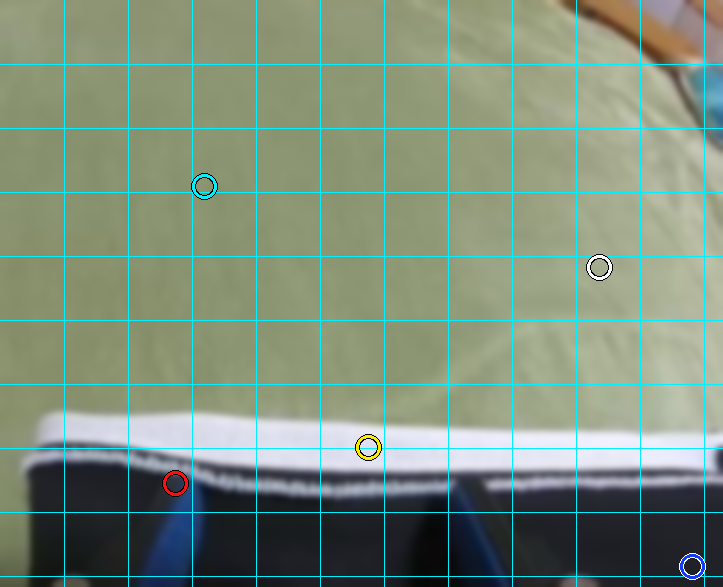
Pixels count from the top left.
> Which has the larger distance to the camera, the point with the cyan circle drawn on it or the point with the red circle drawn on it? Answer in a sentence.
I'd go with the point with the cyan circle drawn on it.
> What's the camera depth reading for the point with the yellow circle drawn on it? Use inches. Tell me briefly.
Somewhere near 5.8 inches.
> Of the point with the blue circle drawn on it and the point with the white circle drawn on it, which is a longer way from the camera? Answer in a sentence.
The more distant is the point with the white circle drawn on it.
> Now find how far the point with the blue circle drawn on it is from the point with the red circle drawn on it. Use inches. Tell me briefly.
7.4 inches or so.
